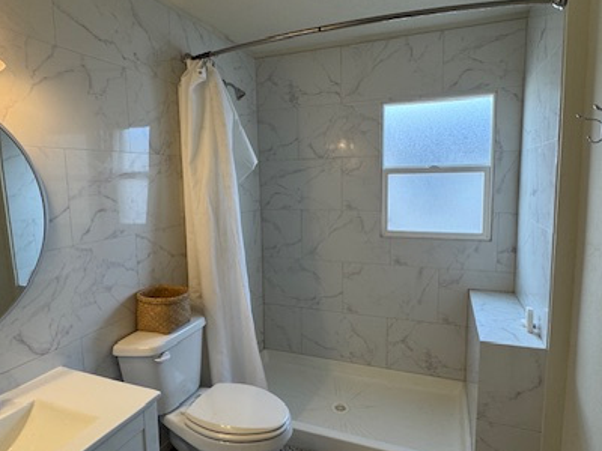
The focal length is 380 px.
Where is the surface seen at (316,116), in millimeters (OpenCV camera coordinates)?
(100, -753, 2617)

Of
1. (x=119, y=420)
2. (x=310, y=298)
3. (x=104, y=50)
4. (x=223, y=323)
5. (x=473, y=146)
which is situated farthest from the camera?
(x=310, y=298)

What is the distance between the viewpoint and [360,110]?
2517mm

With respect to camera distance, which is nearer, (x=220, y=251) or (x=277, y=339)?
(x=220, y=251)

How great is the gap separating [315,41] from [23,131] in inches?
71.0

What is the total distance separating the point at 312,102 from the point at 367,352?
1785 mm

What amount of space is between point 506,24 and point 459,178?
89 cm

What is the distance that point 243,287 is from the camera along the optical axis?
6.67 feet

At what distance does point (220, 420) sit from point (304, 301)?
1.35 metres

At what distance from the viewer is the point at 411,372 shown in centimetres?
262

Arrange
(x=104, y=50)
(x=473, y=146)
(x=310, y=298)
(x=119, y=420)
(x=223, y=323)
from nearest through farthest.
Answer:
1. (x=119, y=420)
2. (x=104, y=50)
3. (x=223, y=323)
4. (x=473, y=146)
5. (x=310, y=298)

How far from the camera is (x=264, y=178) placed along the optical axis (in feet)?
9.18

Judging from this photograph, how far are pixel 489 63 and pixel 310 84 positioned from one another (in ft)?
3.58

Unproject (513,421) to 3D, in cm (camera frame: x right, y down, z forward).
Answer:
(93, 86, 172)

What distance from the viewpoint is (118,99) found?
63.0 inches

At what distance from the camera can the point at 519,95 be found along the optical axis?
2.22 m

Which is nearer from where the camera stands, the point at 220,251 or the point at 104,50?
the point at 104,50

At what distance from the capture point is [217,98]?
192cm

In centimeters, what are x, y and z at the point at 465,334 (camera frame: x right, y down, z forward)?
(103, 69, 245)

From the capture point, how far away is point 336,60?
253 cm

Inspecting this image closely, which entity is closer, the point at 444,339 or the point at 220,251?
the point at 220,251

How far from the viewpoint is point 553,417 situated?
1.62 metres

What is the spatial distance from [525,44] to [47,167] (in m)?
2.45
